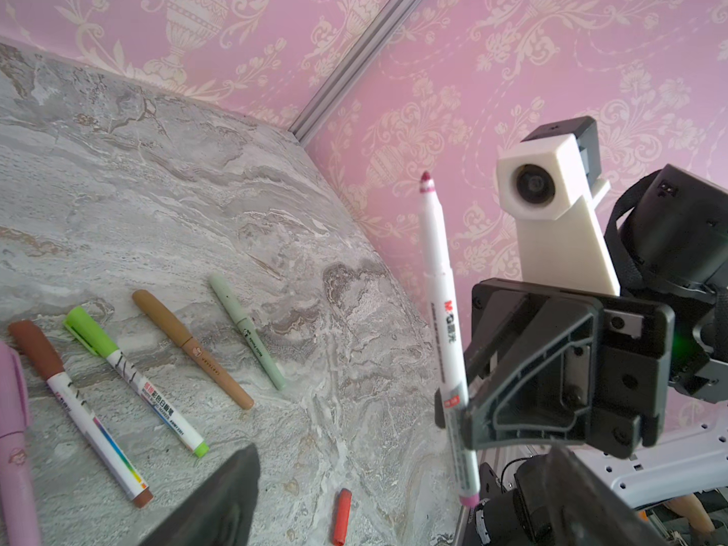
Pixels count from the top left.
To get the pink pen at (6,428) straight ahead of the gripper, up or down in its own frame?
down
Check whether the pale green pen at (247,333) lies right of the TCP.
nope
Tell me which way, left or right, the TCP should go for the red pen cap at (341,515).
left
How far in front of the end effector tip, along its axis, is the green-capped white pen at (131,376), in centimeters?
13.4 cm
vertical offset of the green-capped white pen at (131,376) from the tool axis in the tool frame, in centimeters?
9.6 cm down
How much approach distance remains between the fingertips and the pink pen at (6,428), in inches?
2.9 in
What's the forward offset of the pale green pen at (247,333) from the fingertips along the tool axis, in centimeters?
22.9 cm
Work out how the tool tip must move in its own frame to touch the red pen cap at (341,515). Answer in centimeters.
5.6 cm to the left, 24.9 cm down and 12.5 cm forward
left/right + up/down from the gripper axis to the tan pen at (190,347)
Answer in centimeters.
18.8 cm to the left and 10.7 cm down
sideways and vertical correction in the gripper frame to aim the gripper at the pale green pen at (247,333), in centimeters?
16.2 cm to the left and 13.0 cm down
